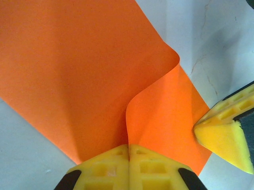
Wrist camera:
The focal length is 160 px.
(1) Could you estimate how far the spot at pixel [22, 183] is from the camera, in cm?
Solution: Roughly 7.7 centimeters from the viewpoint.
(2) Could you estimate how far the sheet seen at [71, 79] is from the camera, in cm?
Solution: Roughly 8.7 centimeters from the viewpoint.
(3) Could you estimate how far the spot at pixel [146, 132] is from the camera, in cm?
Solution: Roughly 10.7 centimeters from the viewpoint.
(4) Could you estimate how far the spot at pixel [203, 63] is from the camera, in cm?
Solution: Roughly 13.3 centimeters from the viewpoint.
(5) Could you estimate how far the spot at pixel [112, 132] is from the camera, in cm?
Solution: Roughly 9.7 centimeters from the viewpoint.
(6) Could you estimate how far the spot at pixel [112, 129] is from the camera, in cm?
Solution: Roughly 9.7 centimeters from the viewpoint.
